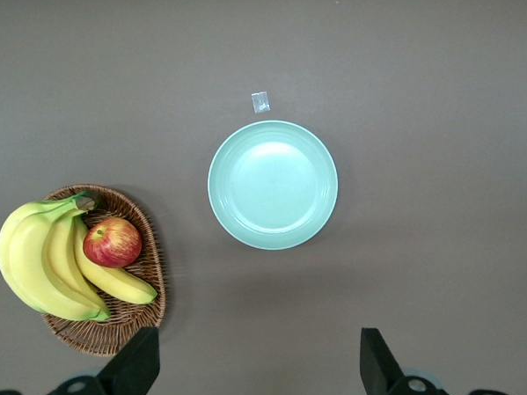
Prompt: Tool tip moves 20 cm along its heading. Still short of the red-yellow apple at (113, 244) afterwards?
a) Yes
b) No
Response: a

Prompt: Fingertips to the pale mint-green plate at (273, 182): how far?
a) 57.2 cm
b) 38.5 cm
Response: b

